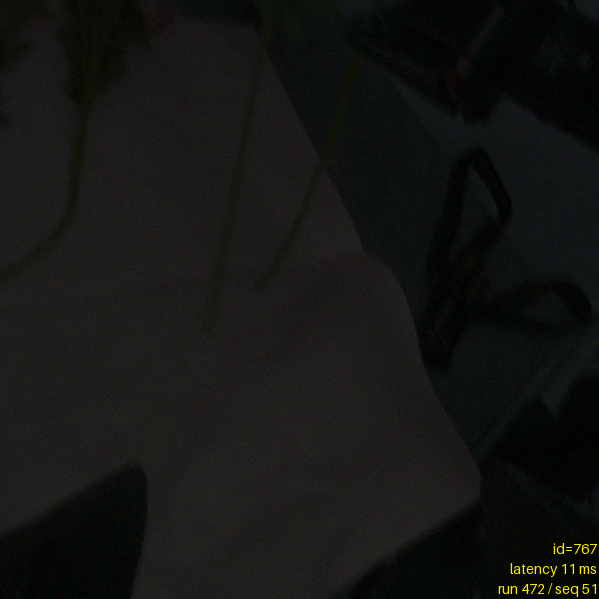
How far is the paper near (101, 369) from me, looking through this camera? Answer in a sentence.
The camera is 473 mm from the paper near (101, 369).
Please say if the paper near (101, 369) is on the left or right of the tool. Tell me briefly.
Hmm, left.
